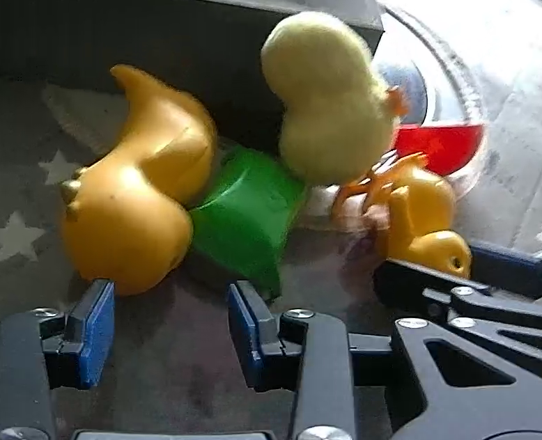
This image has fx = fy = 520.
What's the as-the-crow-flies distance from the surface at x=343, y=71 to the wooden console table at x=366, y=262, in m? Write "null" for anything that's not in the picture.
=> null
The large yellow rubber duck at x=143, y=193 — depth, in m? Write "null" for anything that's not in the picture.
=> 0.177 m
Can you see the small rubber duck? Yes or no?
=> yes
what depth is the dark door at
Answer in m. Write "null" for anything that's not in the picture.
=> null
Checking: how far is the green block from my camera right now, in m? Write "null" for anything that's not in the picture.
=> 0.203 m
